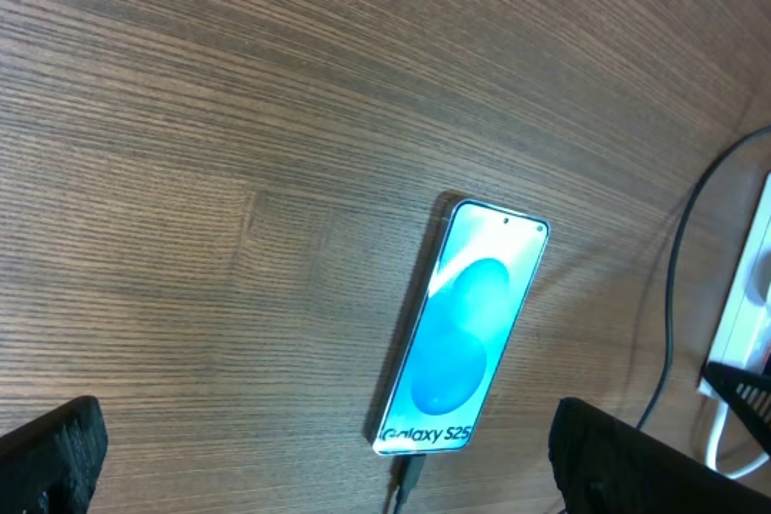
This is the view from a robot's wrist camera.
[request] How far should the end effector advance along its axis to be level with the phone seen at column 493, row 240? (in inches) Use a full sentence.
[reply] The axial distance from the jaws to the phone seen at column 493, row 240 is 5.7 in.
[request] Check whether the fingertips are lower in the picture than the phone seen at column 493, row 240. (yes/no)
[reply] Yes.
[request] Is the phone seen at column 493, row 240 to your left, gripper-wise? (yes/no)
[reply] no
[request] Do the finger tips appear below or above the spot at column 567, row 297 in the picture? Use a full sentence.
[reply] The finger tips appear below the spot at column 567, row 297 in the picture.
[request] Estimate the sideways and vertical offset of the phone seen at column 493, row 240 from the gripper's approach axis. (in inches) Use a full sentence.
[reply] Move the gripper 3.2 in to the right and 0.9 in down.
